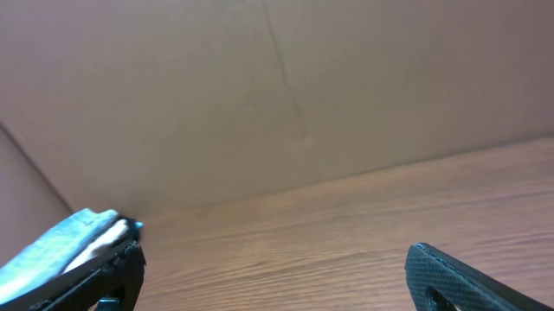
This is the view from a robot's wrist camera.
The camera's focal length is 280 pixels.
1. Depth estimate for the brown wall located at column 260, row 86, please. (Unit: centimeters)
59.4
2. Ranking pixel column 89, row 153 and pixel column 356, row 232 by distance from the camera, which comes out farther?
pixel column 89, row 153
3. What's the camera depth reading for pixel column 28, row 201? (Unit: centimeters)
87.1
